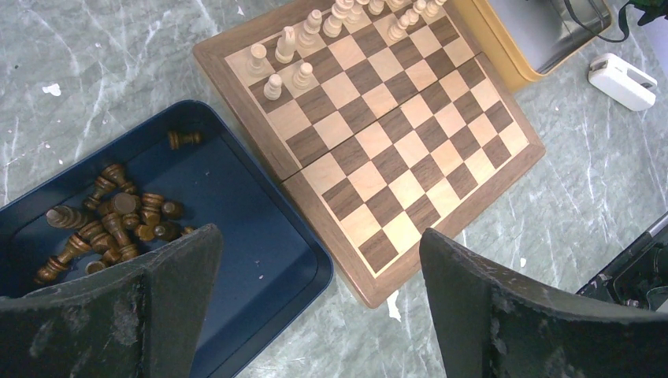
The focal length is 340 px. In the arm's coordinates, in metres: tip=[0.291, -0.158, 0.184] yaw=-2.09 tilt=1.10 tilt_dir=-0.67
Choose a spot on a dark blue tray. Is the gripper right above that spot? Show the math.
Dark blue tray: at (274, 273)
Where the gripper would land: (269, 243)
Offset right in the image ≈ 0.006 m
Offset up in the image ≈ -0.027 m
Image right, in the arm's axes = (cos(yaw), sin(yaw)) = (cos(-2.09), sin(-2.09)) = (-0.496, -0.868)
Image up, in the arm's axes = (-sin(yaw), cos(yaw)) = (0.868, -0.496)
Move = offset right * image right + offset up * image up = 0.006 * (-0.496, -0.868) + (-0.027) * (0.868, -0.496) = (-0.026, 0.008) m
New position = tip + move = (0.291, -0.158) + (-0.026, 0.008) = (0.265, -0.150) m
Distance to move = sqrt((-0.026)^2 + 0.008^2) = 0.027 m
Lined up (within 0.02 m)? 0.027 >= 0.02, so no
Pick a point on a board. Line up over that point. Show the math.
Board: at (395, 146)
Where the gripper would land: (269, 243)
Offset right in the image ≈ 0.118 m
Offset up in the image ≈ 0.100 m
Image right, in the arm's axes = (cos(yaw), sin(yaw)) = (cos(-2.09), sin(-2.09)) = (-0.496, -0.868)
Image up, in the arm's axes = (-sin(yaw), cos(yaw)) = (0.868, -0.496)
Move = offset right * image right + offset up * image up = 0.118 * (-0.496, -0.868) + 0.100 * (0.868, -0.496) = (0.028, -0.152) m
New position = tip + move = (0.291, -0.158) + (0.028, -0.152) = (0.319, -0.310) m
Distance to move = sqrt(0.028^2 + (-0.152)^2) = 0.155 m
Lined up before moving (within 0.02 m)? 0.155 >= 0.02, so no
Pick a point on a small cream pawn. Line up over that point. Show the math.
Small cream pawn: at (272, 87)
Where the gripper would land: (269, 243)
Offset right in the image ≈ -0.011 m
Offset up in the image ≈ 0.132 m
Image right, in the arm's axes = (cos(yaw), sin(yaw)) = (cos(-2.09), sin(-2.09)) = (-0.496, -0.868)
Image up, in the arm's axes = (-sin(yaw), cos(yaw)) = (0.868, -0.496)
Move = offset right * image right + offset up * image up = -0.011 * (-0.496, -0.868) + 0.132 * (0.868, -0.496) = (0.120, -0.056) m
New position = tip + move = (0.291, -0.158) + (0.120, -0.056) = (0.411, -0.214) m
Distance to move = sqrt(0.120^2 + (-0.056)^2) = 0.132 m
Lined up before moving (within 0.02 m)? 0.132 >= 0.02, so no
